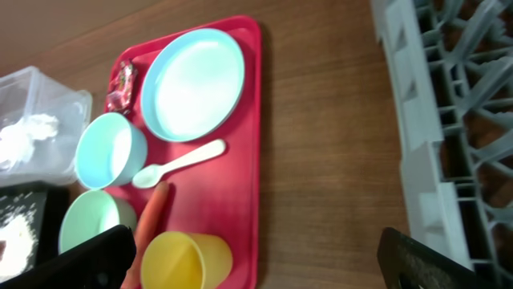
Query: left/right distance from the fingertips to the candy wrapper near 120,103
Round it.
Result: 23 centimeters left.
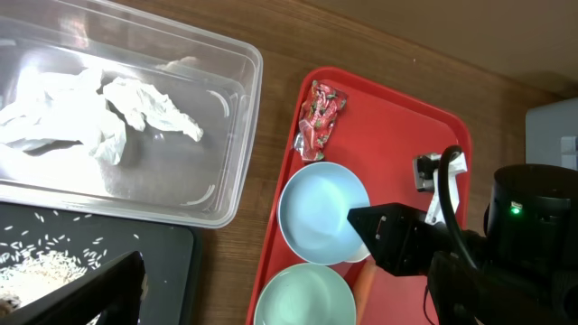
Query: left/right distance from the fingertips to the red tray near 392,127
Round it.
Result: 16 centimeters right.
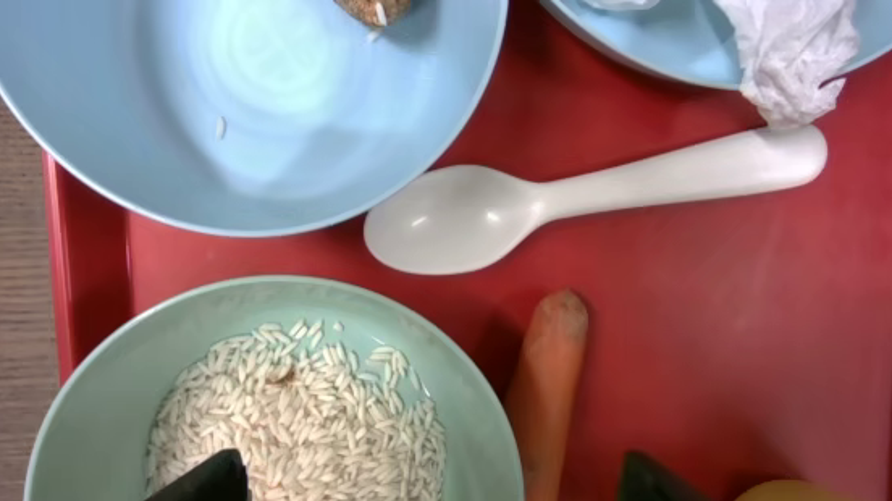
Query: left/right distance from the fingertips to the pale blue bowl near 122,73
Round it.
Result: 9 centimeters left.
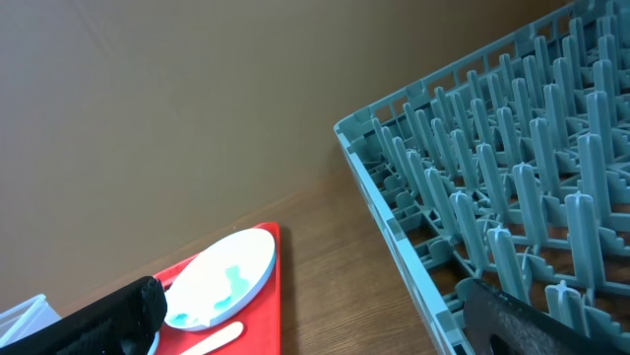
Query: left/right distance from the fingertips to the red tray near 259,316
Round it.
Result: 6 centimeters left.
